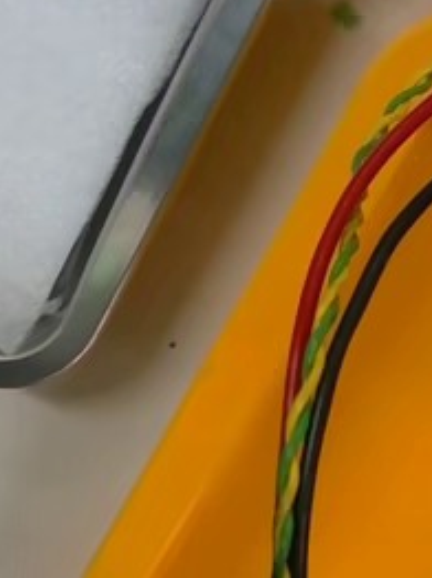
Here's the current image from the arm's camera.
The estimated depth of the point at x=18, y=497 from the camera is 0.314 m.
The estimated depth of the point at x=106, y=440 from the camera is 0.300 m.
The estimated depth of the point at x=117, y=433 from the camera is 0.299 m.
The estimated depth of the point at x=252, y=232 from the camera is 0.274 m.
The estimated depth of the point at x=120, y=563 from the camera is 0.232 m.
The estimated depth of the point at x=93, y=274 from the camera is 0.257 m.
